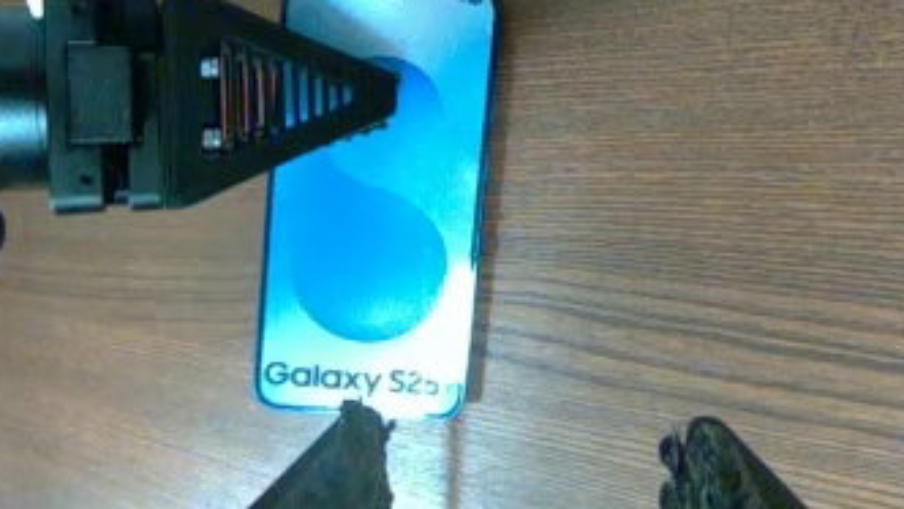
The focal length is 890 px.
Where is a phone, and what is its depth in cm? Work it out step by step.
Location: (374, 200)
Endpoints: (271, 187), (480, 204)
Span in the image = sqrt((480 - 271)**2 + (204 - 187)**2) = 210 px
Actual span ~ 7.6 cm
Depth = focal length * actual span / span in the image = 890 * 7.6 / 210 = 32.2 cm
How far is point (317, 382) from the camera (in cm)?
32.1
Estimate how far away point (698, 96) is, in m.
0.275
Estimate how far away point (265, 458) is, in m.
0.397
